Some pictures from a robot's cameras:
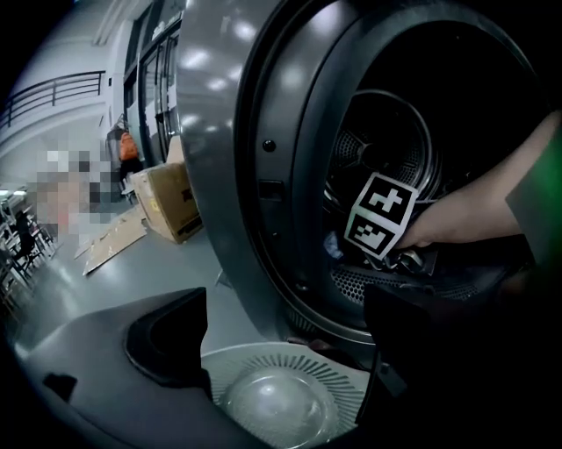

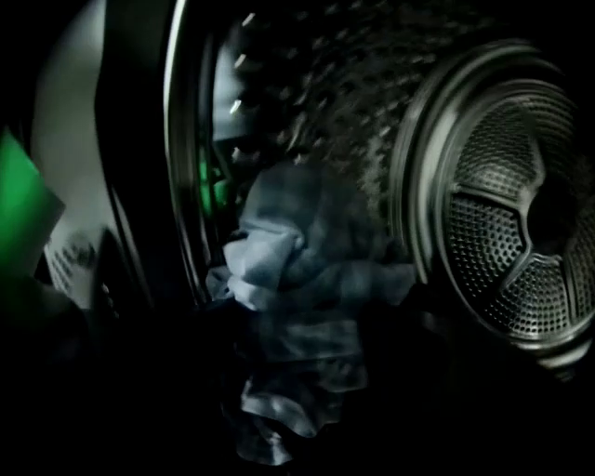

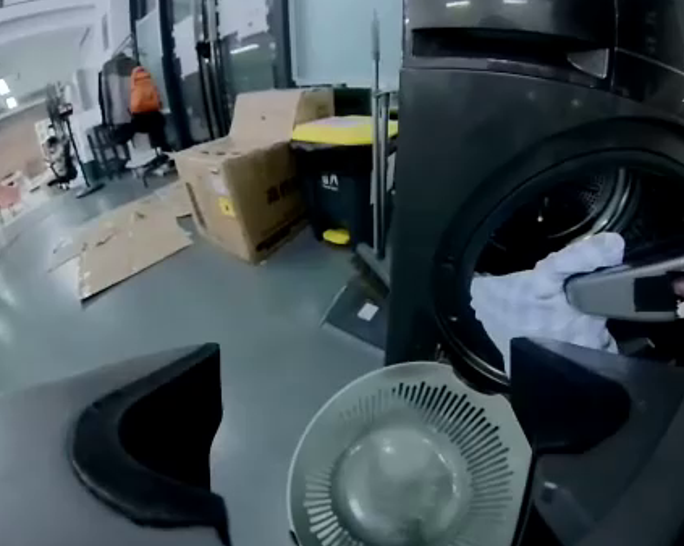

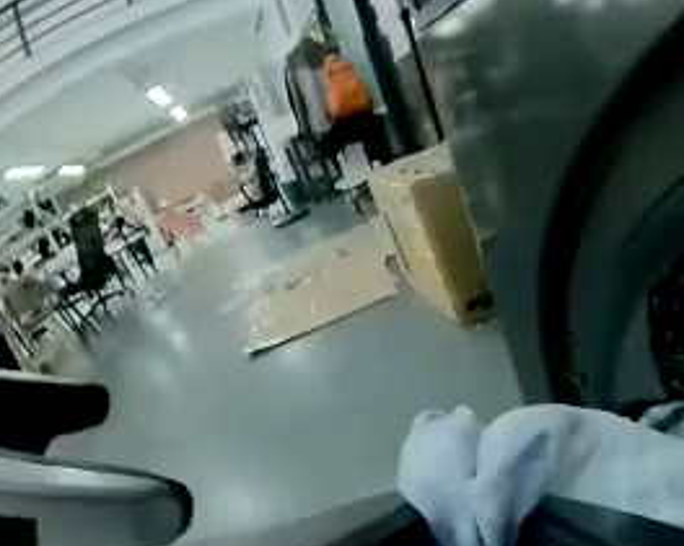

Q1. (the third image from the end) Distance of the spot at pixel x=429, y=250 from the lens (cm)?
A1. 21.0

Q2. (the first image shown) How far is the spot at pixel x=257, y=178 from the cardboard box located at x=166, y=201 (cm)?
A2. 82.7

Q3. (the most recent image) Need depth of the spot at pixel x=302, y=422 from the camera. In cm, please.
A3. 109.6

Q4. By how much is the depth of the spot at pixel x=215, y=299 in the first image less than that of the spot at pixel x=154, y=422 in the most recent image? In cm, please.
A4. 105.7

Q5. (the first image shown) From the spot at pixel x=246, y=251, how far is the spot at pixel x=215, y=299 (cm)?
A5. 48.9

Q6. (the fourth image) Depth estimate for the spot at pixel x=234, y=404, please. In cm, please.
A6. 134.3

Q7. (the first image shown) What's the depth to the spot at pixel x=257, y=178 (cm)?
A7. 8.8

